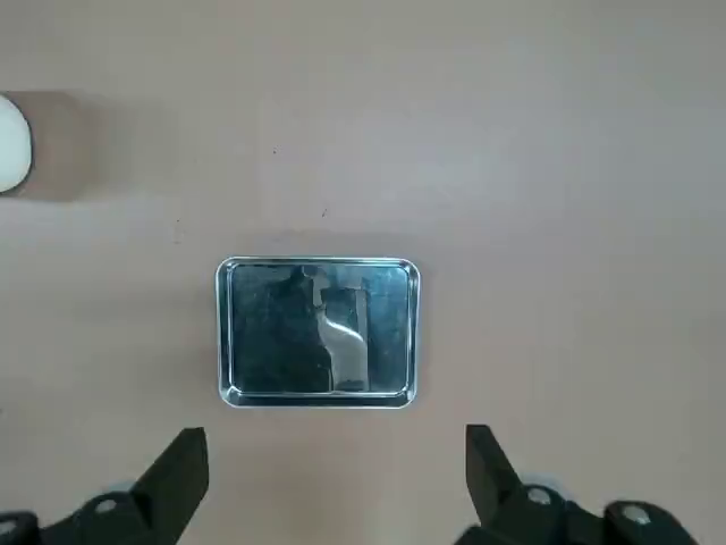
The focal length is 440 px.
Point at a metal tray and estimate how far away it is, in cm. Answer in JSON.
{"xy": [319, 332], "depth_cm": 59.0}
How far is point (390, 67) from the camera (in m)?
0.555
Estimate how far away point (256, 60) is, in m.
0.550
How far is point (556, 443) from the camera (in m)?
0.620
